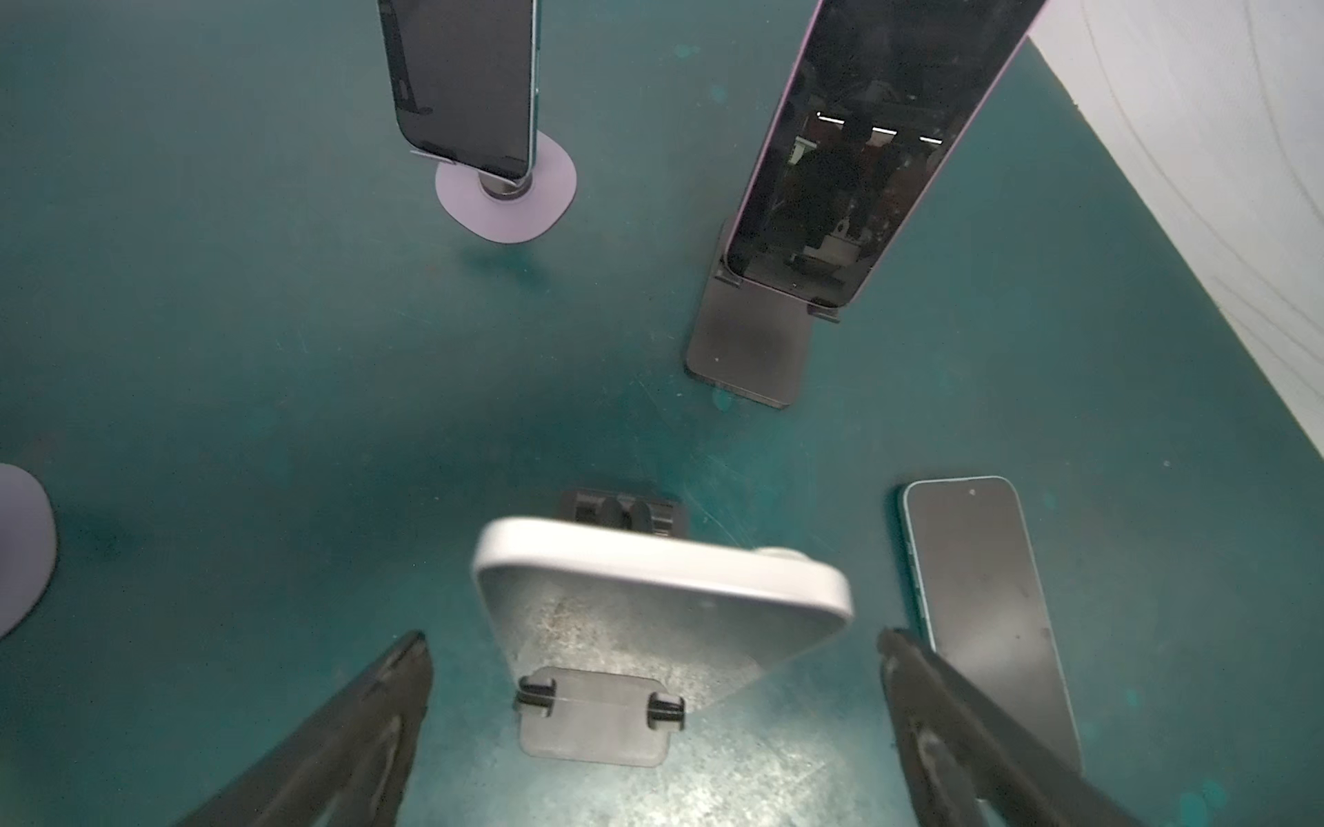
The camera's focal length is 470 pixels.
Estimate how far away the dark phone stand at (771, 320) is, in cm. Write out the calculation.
Actual span ≈ 7.0 cm
Edges: (703, 294), (810, 335)
Span in pixels = √((810 - 703)² + (335 - 294)²) = 115 px
Distance from the camera = focal length · actual span / span in pixels = 470 · 7.0 / 115 = 28.6 cm
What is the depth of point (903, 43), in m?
0.170
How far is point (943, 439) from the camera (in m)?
0.286
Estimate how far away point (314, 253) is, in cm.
27.1
